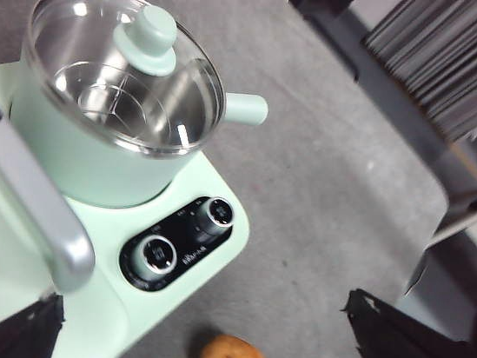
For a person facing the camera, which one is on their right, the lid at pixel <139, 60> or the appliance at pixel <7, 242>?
the appliance

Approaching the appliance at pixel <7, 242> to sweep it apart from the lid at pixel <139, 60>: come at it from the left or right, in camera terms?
right

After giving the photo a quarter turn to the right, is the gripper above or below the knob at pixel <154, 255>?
below

